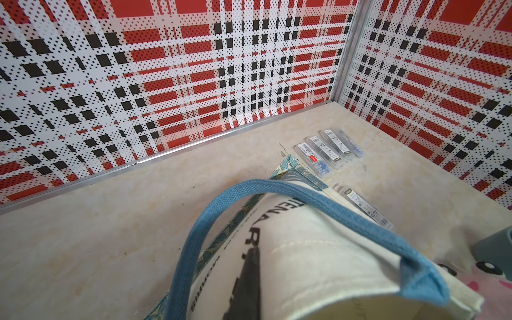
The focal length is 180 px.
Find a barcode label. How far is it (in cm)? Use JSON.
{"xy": [322, 146], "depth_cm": 55.5}
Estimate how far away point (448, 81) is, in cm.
50.7
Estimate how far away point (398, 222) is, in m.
0.406
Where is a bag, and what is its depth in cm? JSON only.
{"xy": [301, 258], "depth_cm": 8.5}
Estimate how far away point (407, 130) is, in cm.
63.3
